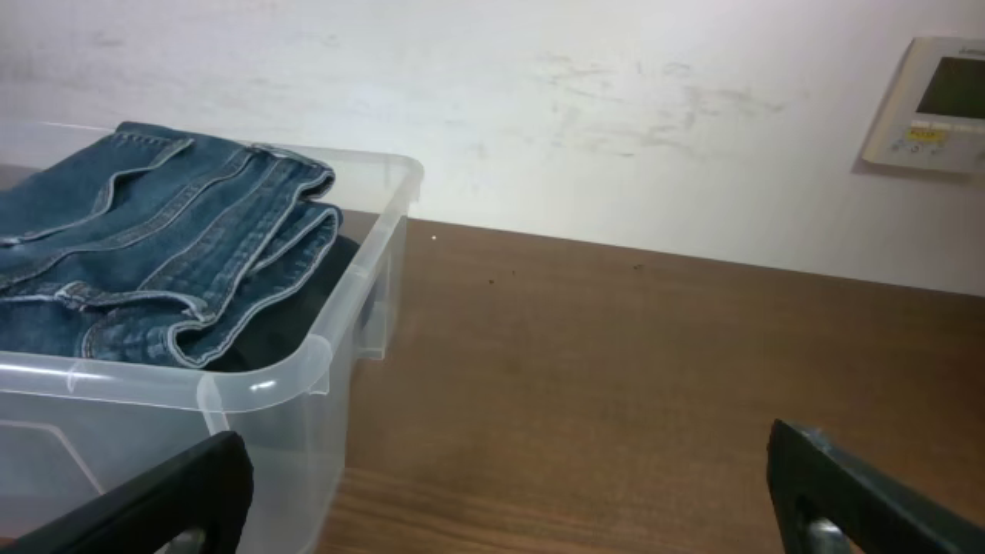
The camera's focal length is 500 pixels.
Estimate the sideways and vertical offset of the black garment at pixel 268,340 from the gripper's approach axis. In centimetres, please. left 11.2 cm, down 6.4 cm
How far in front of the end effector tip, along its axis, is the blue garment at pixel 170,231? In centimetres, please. 19.0 cm
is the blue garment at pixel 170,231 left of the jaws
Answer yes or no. yes
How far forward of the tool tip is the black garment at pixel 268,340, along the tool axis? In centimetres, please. 14.3 cm
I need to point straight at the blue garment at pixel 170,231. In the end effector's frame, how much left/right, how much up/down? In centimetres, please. left 18.0 cm, down 2.2 cm
